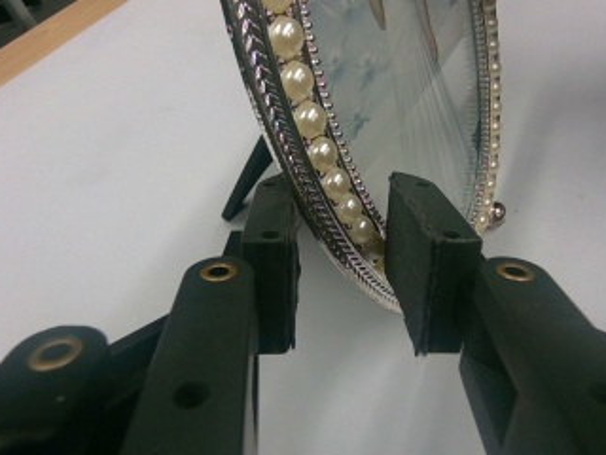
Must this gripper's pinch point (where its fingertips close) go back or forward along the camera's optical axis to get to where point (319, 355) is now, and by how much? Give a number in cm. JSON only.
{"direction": "forward", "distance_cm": 5.5}

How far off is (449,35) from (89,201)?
196 mm

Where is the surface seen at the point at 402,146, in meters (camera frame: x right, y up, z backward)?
(0.031, 0.025, -0.129)

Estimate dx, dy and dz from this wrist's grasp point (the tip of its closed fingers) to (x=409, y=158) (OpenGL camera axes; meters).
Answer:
(0.026, 0.018, -0.025)

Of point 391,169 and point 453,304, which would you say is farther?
point 391,169

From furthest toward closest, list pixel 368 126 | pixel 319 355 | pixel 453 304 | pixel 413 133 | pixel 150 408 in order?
1. pixel 319 355
2. pixel 413 133
3. pixel 368 126
4. pixel 453 304
5. pixel 150 408

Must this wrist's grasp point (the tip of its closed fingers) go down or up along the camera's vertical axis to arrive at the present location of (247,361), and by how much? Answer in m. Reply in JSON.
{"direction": "down", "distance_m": 0.023}

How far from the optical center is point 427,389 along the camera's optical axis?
15.0 cm

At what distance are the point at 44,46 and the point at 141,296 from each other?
1.036 feet

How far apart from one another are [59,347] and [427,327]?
66 millimetres

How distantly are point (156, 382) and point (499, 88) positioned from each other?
169mm

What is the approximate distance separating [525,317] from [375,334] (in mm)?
105

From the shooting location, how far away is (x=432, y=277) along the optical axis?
3.13 inches

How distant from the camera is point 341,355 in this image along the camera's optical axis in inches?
6.36

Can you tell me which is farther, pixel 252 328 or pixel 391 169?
pixel 391 169

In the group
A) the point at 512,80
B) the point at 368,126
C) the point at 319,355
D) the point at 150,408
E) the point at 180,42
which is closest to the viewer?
the point at 150,408

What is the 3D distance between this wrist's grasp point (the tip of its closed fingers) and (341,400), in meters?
0.08

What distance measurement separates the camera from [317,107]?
89 millimetres

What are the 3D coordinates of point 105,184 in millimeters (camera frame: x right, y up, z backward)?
(-111, 24, -234)

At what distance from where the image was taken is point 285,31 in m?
0.08

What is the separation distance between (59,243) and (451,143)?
0.19 meters

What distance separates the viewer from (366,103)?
11.2 centimetres

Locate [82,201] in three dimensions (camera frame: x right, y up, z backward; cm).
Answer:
(-12.0, 1.4, -22.8)

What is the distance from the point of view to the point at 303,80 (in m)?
0.09

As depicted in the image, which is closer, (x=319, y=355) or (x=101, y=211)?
(x=319, y=355)

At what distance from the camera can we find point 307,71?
8.7 centimetres

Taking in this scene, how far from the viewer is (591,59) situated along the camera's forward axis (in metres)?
0.26
